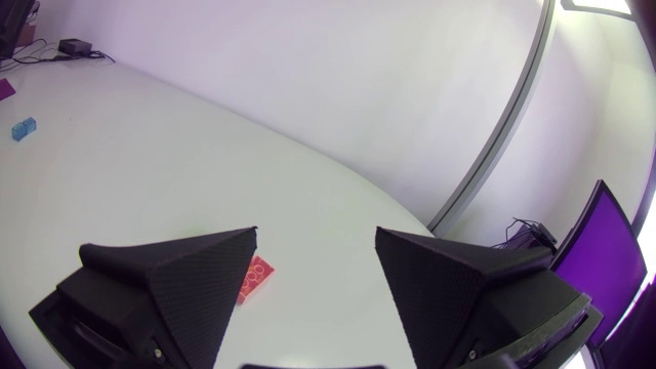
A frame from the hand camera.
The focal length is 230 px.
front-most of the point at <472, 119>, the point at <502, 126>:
the point at <502, 126>
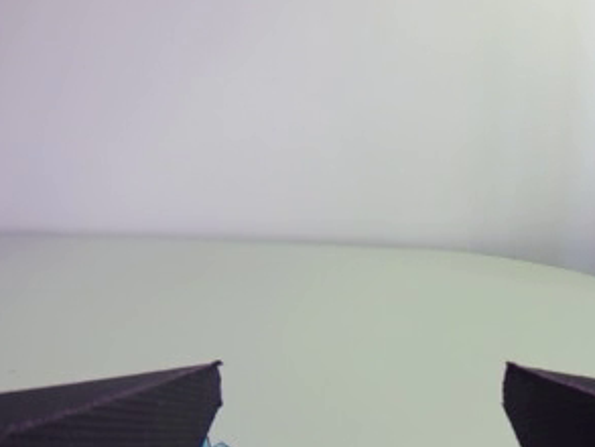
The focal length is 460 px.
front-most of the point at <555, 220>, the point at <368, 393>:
the point at <368, 393>
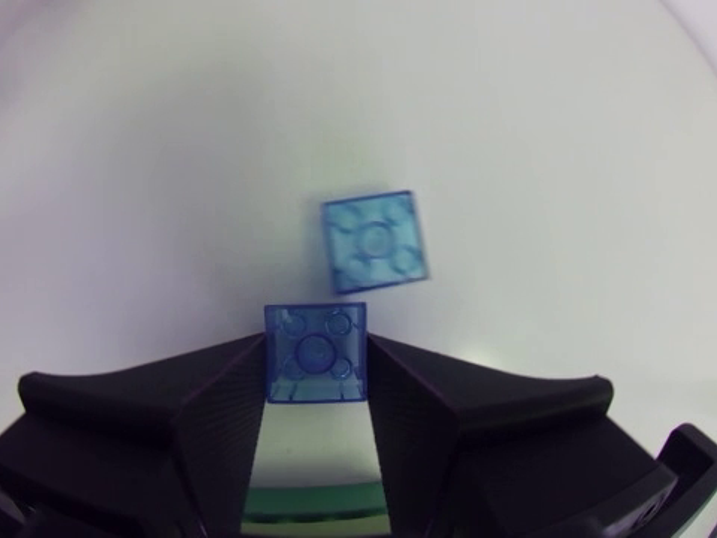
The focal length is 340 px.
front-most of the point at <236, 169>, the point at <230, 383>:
the point at <230, 383>
